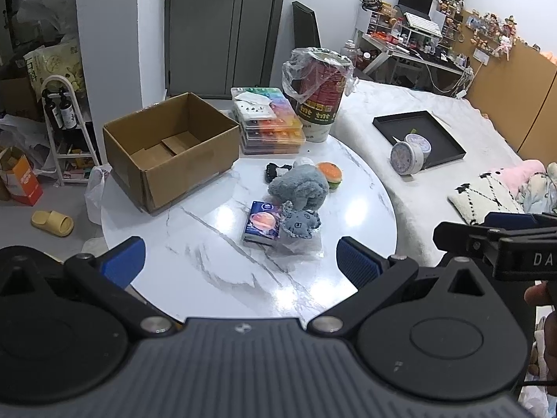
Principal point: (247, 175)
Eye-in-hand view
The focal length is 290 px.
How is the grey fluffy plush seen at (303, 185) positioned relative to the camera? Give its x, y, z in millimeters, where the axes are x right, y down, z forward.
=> 97, 26, 459
